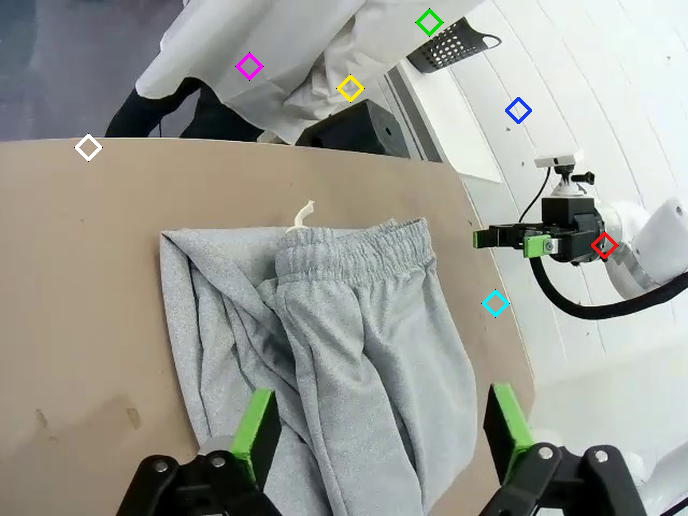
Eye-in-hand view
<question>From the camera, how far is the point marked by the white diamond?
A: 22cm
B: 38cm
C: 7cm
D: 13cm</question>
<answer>A</answer>
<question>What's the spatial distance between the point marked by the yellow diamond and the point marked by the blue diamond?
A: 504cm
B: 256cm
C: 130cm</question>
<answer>C</answer>
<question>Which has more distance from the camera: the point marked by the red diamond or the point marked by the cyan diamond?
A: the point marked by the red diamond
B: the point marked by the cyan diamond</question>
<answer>B</answer>
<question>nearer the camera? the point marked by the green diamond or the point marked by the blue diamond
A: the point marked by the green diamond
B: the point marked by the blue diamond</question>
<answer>A</answer>
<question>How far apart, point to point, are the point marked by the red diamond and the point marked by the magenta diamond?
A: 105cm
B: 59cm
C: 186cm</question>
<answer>B</answer>
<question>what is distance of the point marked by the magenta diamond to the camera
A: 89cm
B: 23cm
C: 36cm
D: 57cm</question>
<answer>D</answer>
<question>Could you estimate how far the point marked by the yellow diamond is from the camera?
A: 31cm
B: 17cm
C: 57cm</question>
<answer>C</answer>
